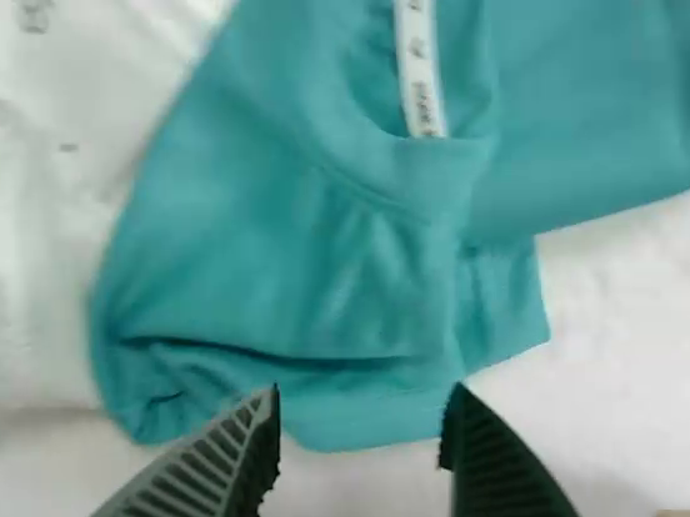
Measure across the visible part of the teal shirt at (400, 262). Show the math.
Physical size: about 12.5 cm
Edges: (400, 64), (400, 441)
Size in pixels = 441 - 64 = 377 px
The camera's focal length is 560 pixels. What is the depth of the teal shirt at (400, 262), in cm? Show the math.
Depth = focal length * physical size / size in pixels = 560 * 12.5 / 377 = 18.6 cm
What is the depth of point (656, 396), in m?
0.18
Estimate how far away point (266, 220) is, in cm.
19.1
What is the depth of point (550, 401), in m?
0.19
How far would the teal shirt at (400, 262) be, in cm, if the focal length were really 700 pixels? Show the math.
Depth = focal length * physical size / size in pixels = 700 * 12.5 / 377 = 23.2 cm
